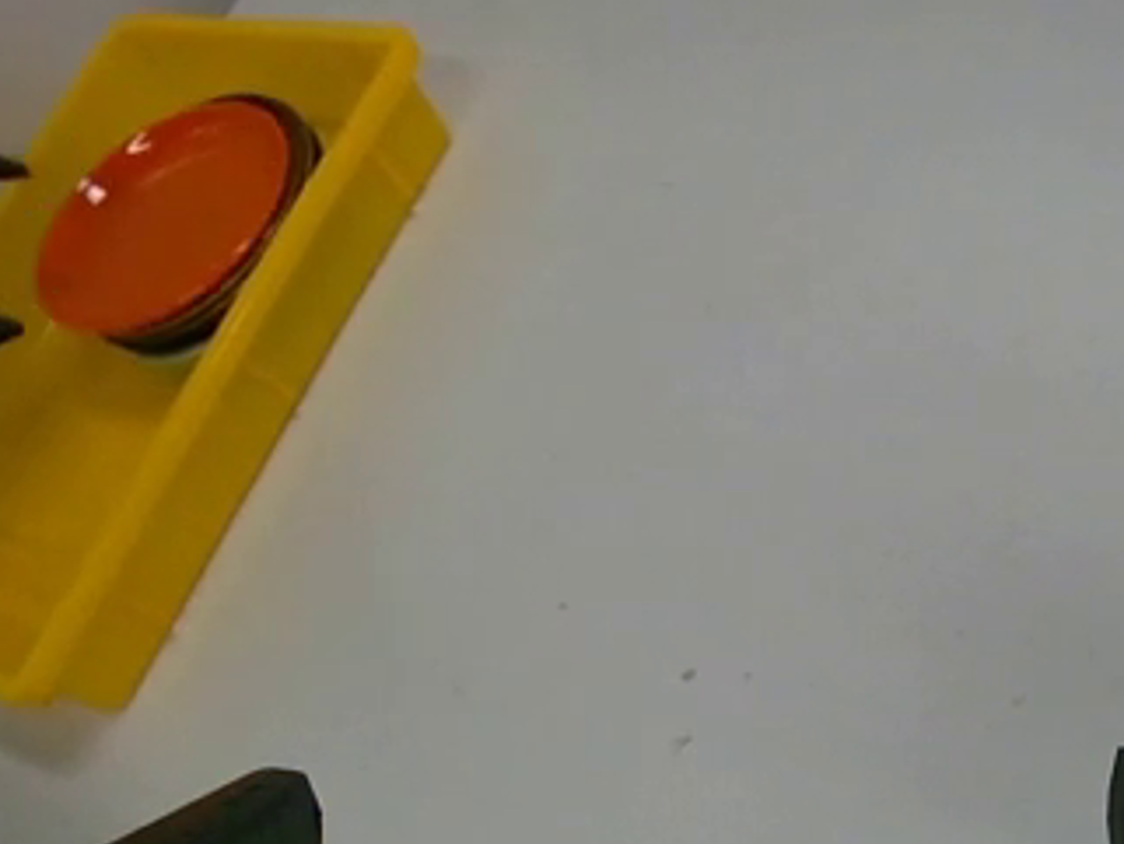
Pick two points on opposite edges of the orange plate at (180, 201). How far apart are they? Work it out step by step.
True span: about 15.0 cm
Edges: (47, 314), (283, 126)
Span in pixels = sqrt((283 - 47)^2 + (314 - 126)^2) = 302 px
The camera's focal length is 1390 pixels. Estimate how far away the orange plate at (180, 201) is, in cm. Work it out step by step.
Depth = focal length * true span / span in pixels = 1390 * 15.0 / 302 = 69.0 cm
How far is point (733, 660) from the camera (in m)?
0.526
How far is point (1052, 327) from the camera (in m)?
0.531
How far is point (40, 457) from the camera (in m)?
0.738
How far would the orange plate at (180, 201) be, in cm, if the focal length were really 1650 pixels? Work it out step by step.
Depth = focal length * true span / span in pixels = 1650 * 15.0 / 302 = 82.0 cm
